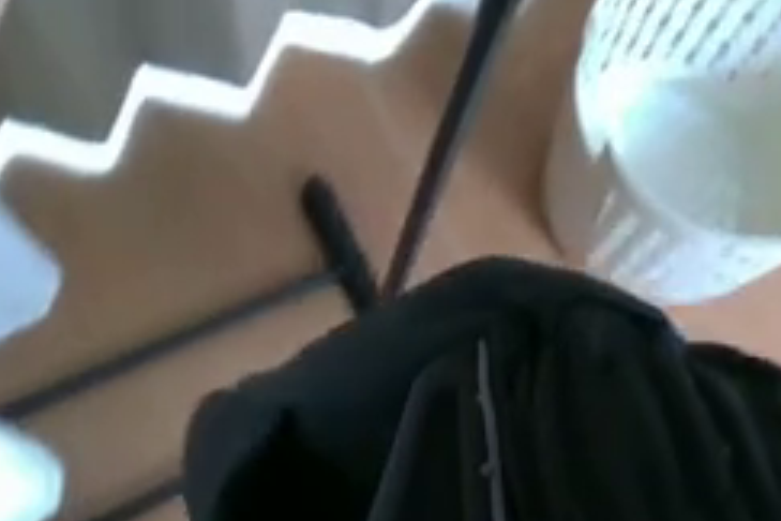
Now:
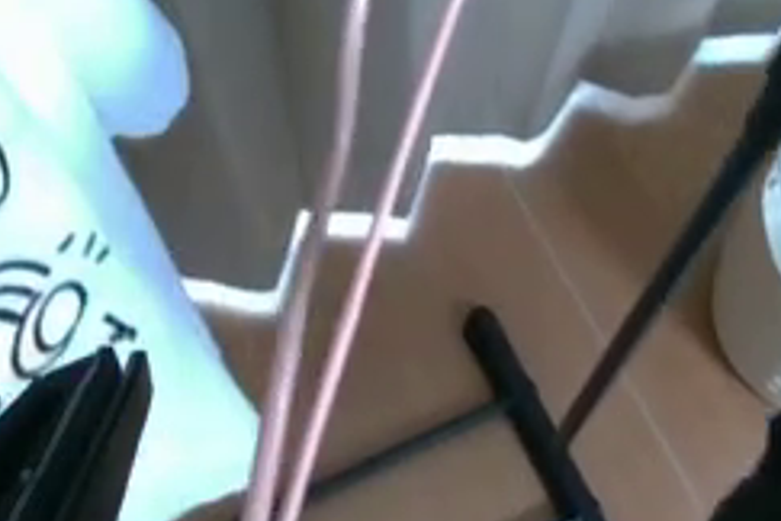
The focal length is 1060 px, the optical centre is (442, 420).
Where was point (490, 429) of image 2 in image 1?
[322, 295]
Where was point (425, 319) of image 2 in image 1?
[266, 188]
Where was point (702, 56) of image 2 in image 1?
out of view
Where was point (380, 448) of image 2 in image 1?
[212, 313]
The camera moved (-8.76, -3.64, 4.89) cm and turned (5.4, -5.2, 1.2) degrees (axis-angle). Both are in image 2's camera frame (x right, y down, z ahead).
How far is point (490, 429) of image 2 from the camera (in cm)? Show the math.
Same point in image 1: (322, 295)
Lens distortion: small
With the camera's turn undone = (322, 295) rotated by (-5.4, 5.2, -1.2) degrees = (418, 397)
Disparity in x = 418 − 490 = -72 px
Pixels from centre = 418 − 442 = -24 px
Depth = (focal length × move right − pixels from centre × move ahead) ÷ disparity = (1060 × (-8.76) − (-24) × 4.89) ÷ (-72) = (-9285.6 − (-117.36)) ÷ (-72) = -9168.24 ÷ (-72) = 127.3 cm
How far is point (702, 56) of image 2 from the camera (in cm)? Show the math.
Same point in image 1: out of view, so can't triangulate
Estimated depth ≈ 142.3 cm
